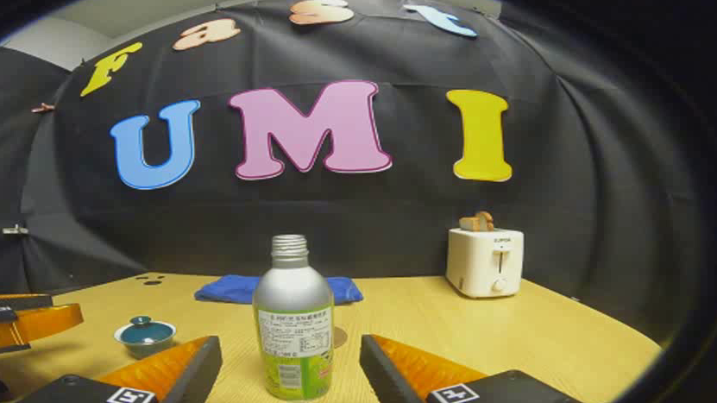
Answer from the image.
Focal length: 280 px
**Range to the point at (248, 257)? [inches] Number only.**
26

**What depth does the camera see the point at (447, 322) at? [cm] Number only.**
41

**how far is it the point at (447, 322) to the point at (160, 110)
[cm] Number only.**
89

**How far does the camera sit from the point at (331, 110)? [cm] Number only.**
64

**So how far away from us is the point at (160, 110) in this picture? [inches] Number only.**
23

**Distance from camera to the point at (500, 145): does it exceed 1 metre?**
no

